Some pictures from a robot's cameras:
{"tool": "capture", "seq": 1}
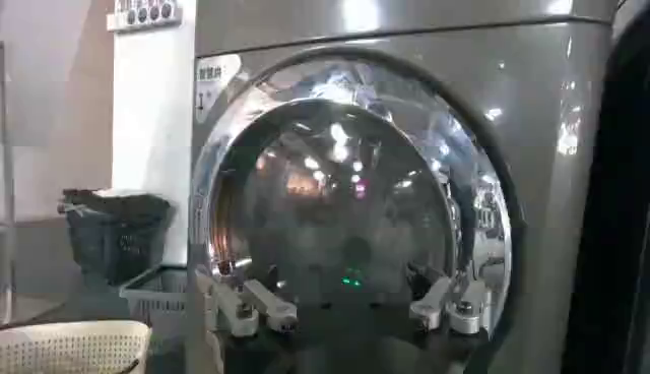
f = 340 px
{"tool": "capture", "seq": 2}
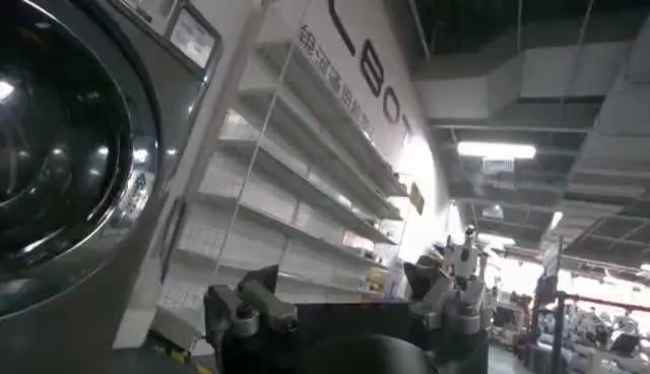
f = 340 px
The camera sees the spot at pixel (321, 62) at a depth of 266.0 cm.
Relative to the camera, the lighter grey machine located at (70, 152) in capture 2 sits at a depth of 65.2 cm.
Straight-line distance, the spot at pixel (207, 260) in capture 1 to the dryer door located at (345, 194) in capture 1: 29.1 cm.
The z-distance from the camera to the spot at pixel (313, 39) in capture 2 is 251.1 cm.
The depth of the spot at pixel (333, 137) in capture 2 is 292.4 cm.
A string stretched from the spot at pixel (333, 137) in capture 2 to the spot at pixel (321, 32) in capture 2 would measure 83.8 cm.
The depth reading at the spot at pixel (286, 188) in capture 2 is 253.5 cm.
